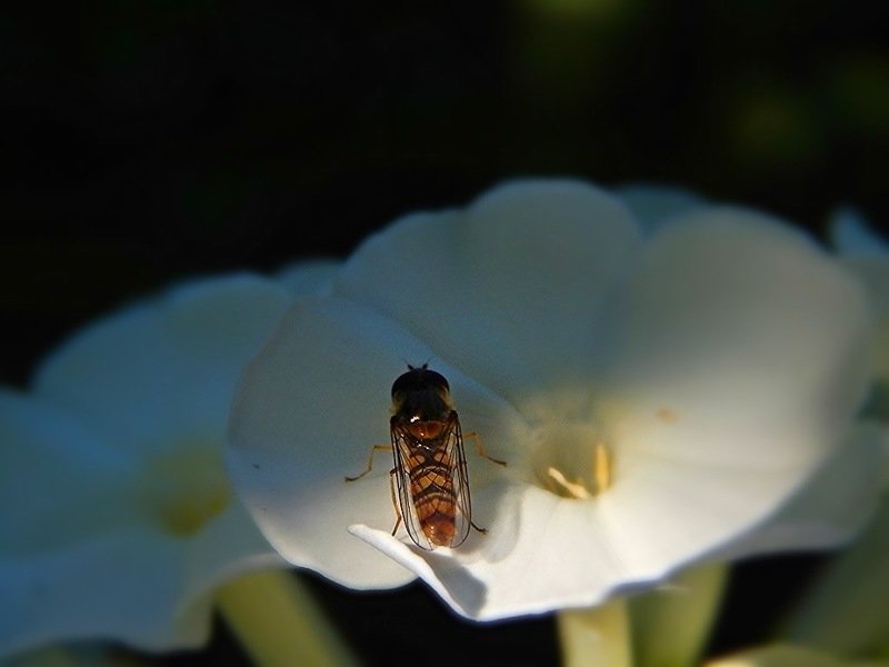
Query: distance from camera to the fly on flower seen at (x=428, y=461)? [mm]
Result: 105
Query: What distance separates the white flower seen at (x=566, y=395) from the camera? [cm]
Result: 10.9
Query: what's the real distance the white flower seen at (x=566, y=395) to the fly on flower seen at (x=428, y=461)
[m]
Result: 0.009
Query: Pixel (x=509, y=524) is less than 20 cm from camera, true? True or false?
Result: True.
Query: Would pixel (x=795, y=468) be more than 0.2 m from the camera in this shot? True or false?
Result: False.
